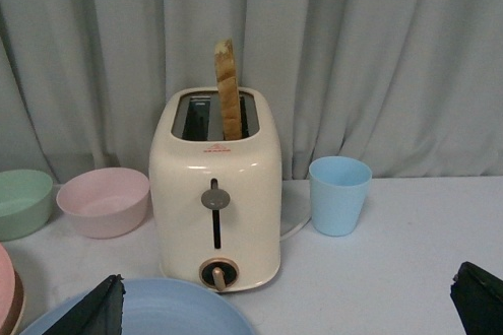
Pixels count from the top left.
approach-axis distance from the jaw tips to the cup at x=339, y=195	333mm
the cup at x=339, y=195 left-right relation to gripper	Right
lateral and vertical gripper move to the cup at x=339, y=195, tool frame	109mm to the right; 179mm down
